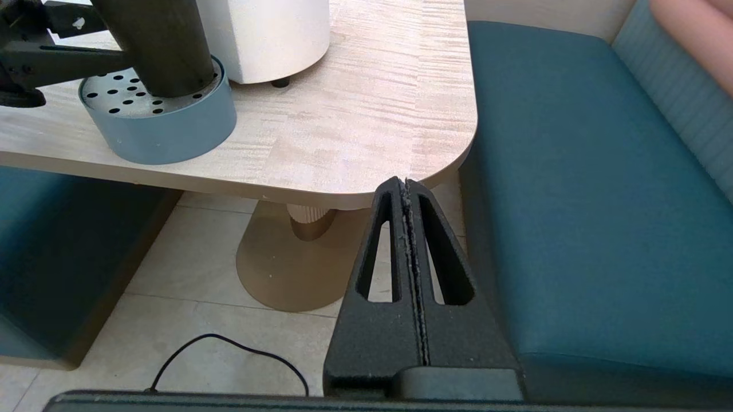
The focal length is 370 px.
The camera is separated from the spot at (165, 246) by 110.3 cm.
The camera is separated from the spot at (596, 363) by 56.4 cm.
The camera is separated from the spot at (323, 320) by 97.8 cm.
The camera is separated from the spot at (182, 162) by 33.2 cm.
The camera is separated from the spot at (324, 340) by 95.7 cm.
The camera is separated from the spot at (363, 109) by 40.2 cm.
